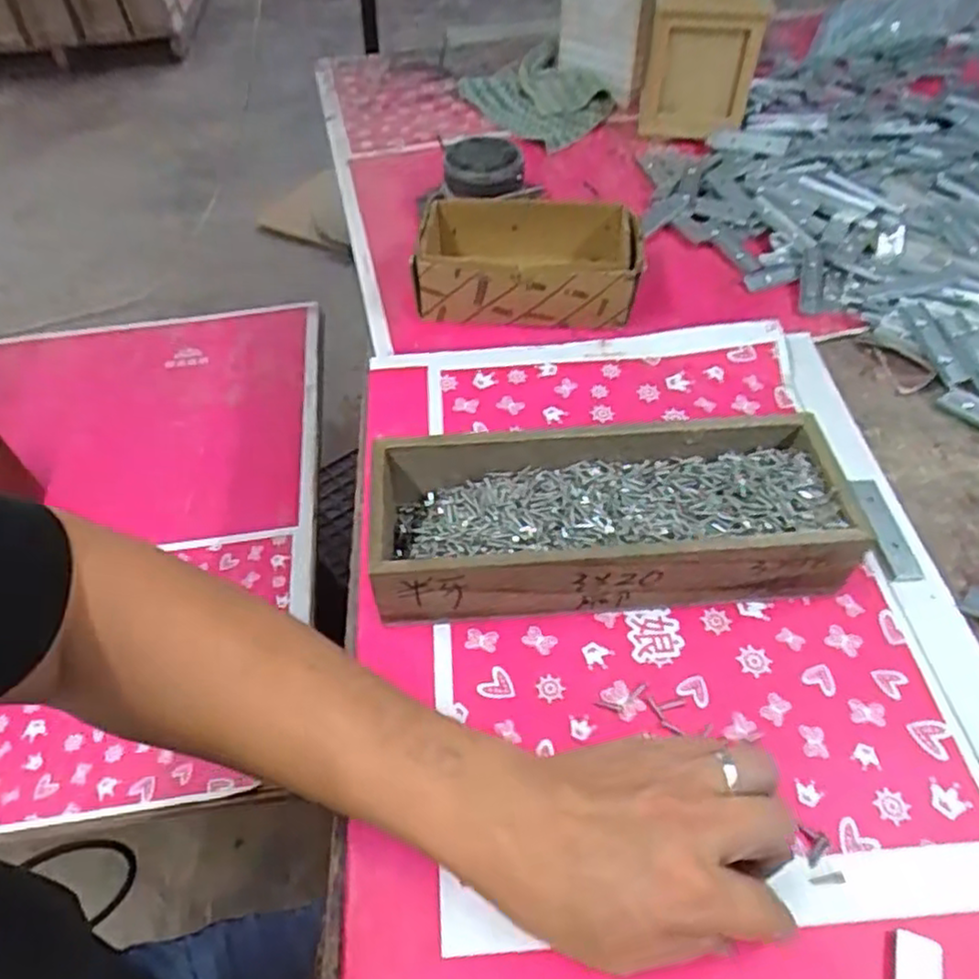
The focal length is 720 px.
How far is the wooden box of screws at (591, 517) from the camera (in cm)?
44.7
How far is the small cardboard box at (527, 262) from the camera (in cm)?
63.3
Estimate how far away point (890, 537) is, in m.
0.48
